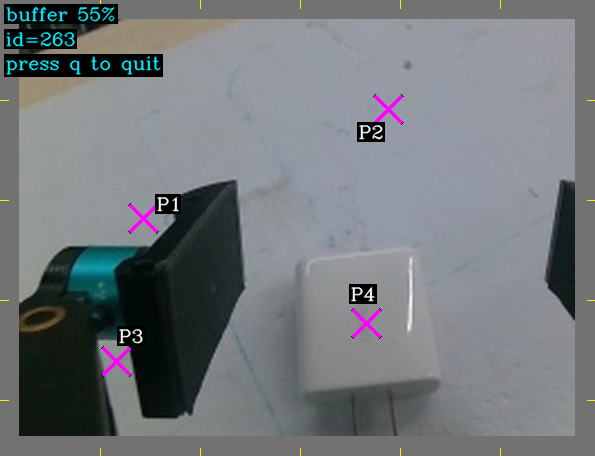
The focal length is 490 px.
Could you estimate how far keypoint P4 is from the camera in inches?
6.5 in.
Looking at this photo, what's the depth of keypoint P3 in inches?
7.9 in.
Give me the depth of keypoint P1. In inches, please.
9.2 in.
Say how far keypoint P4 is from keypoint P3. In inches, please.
4.0 in.
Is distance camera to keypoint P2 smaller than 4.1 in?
No.
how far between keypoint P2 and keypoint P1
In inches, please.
5.2 in.
